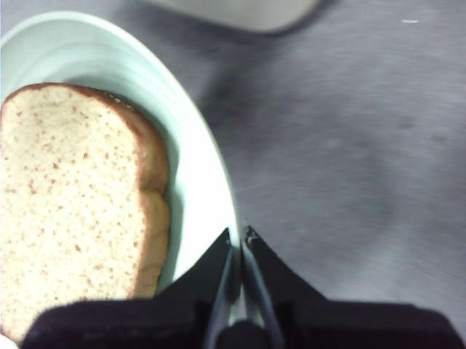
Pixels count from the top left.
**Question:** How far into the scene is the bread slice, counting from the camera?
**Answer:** Approximately 16.9 cm.

